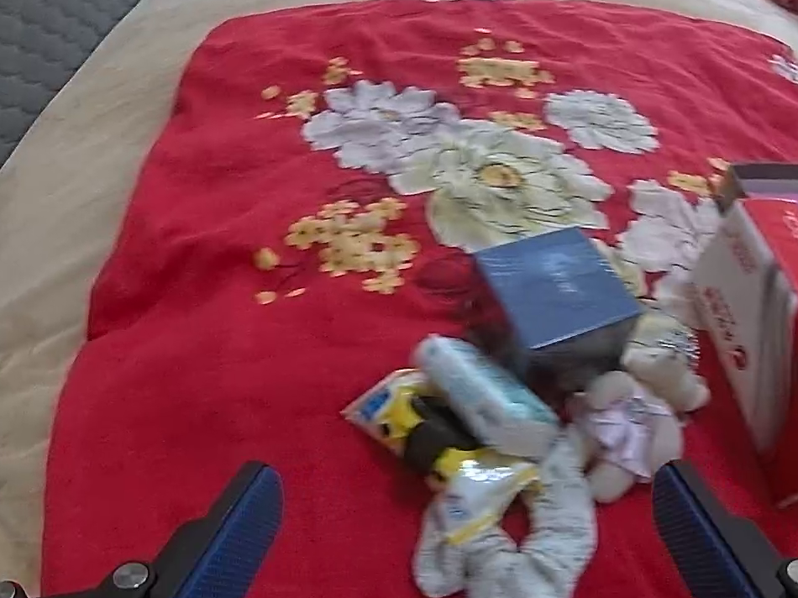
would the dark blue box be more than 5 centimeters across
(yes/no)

Yes

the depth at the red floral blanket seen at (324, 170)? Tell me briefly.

About 41.2 centimeters from the camera.

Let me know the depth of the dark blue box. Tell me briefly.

Roughly 26.7 centimeters.

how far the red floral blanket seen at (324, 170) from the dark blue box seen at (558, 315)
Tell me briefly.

25.6 centimeters or so.

